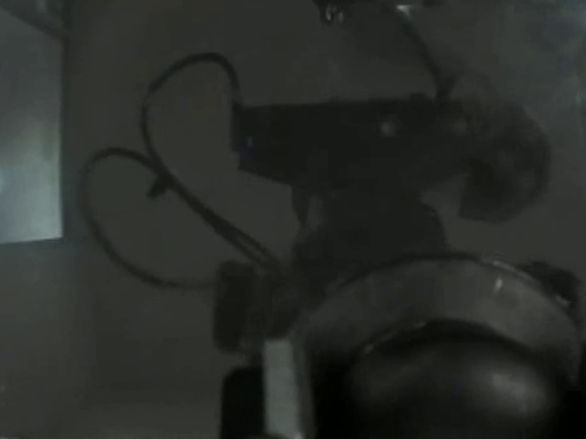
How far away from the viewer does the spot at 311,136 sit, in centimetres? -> The distance from the camera to the spot at 311,136 is 19.3 centimetres.
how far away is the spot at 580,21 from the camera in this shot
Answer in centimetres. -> From where the picture was taken, the spot at 580,21 is about 19.2 centimetres away.
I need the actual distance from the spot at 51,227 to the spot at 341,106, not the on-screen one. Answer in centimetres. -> The real-world distance between the spot at 51,227 and the spot at 341,106 is approximately 6.4 centimetres.
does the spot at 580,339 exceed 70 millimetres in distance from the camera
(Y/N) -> Y.
